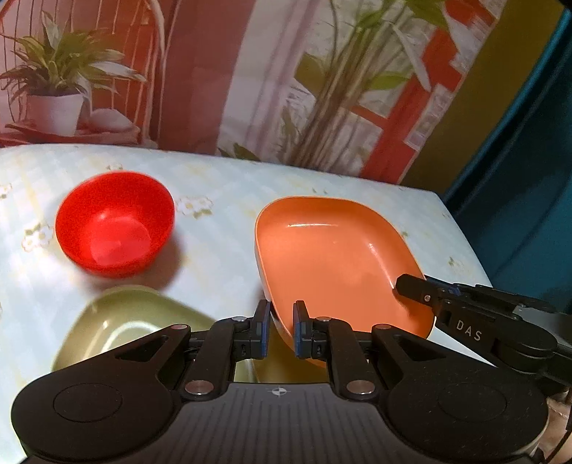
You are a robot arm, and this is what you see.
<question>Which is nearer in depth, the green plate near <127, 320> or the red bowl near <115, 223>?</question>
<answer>The green plate</answer>
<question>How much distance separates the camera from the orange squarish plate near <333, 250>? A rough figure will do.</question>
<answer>229 millimeters</answer>
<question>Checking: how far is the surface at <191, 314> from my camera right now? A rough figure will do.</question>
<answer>213 millimeters</answer>
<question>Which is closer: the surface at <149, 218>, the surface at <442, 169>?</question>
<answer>The surface at <149, 218></answer>
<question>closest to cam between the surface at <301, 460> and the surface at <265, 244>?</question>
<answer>The surface at <301, 460></answer>
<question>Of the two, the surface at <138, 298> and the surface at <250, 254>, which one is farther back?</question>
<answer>The surface at <250, 254></answer>
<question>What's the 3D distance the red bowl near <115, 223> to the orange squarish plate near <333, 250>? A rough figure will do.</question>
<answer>228 millimeters</answer>
